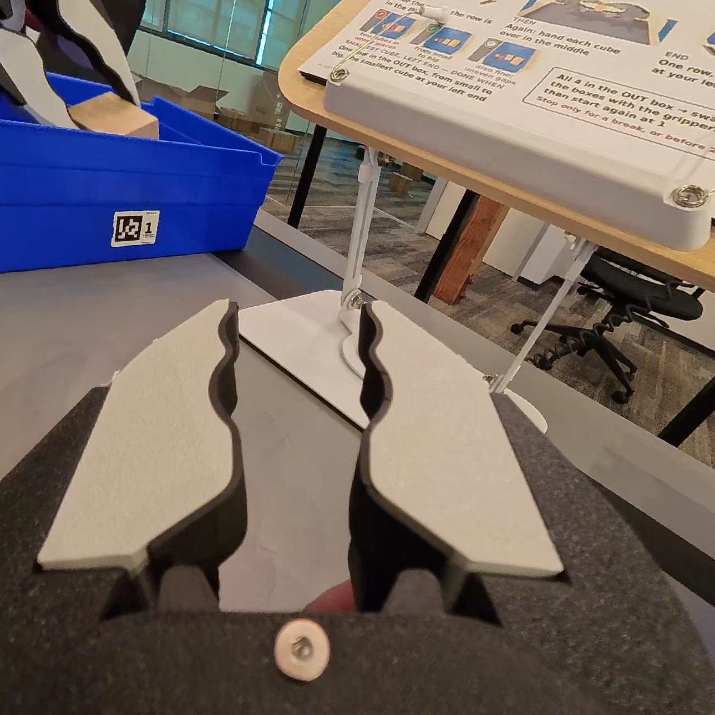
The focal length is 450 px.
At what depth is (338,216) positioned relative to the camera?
3715 mm

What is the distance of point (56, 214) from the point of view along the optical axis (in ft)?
0.917

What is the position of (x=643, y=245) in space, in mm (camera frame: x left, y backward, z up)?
(-126, -221, 52)

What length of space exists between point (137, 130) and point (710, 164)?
0.355m

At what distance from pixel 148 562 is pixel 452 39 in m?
0.338

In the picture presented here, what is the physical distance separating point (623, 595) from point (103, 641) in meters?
0.065

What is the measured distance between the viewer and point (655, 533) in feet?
1.032

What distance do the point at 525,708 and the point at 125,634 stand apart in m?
0.043

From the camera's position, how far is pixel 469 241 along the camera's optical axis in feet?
8.663

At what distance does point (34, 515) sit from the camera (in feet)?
0.201

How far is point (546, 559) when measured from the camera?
6.8 centimetres

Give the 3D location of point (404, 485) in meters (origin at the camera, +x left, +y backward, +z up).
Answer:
(-0.006, -0.075, -0.021)

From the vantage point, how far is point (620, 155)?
0.766ft

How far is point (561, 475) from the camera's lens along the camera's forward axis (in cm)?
8.1

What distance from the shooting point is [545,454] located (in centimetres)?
8.4

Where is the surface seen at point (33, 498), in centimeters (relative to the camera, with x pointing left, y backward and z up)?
(5.0, -6.3, -2.2)

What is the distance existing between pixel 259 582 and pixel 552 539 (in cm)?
14.4

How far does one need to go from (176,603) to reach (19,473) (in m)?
0.036
